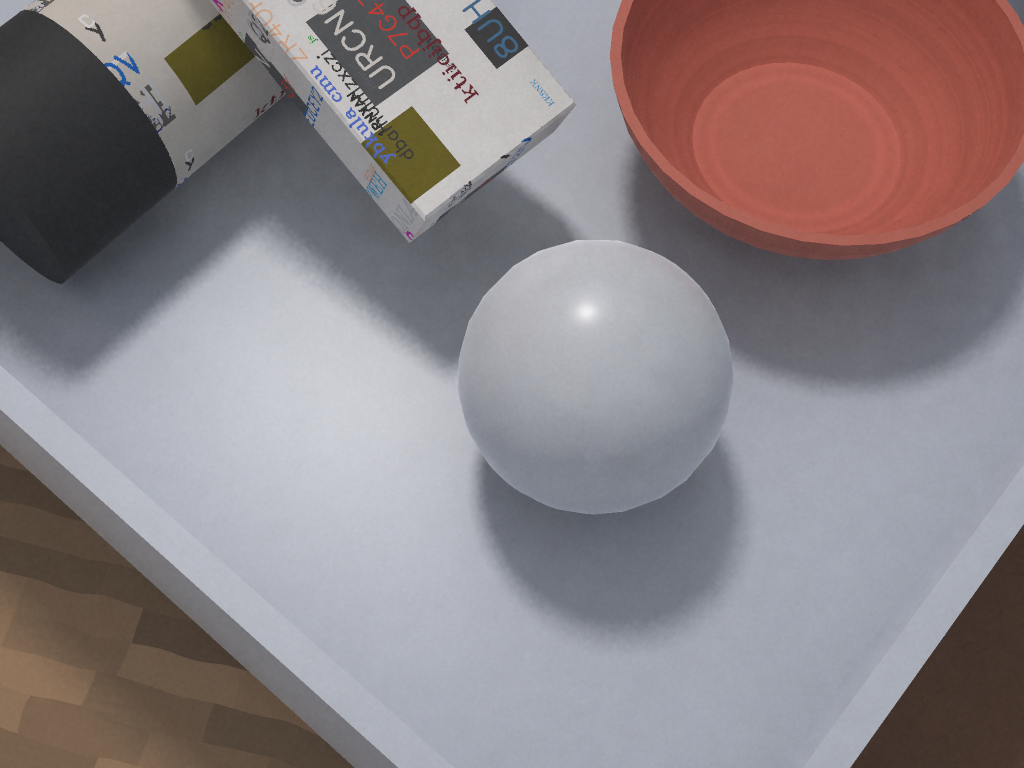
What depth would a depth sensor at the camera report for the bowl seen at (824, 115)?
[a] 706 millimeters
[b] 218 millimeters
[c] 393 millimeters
[c] 393 millimeters
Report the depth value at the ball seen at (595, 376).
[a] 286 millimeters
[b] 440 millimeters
[a] 286 millimeters
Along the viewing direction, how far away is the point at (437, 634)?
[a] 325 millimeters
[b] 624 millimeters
[a] 325 millimeters
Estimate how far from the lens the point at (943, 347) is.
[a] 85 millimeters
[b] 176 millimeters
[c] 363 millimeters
[c] 363 millimeters
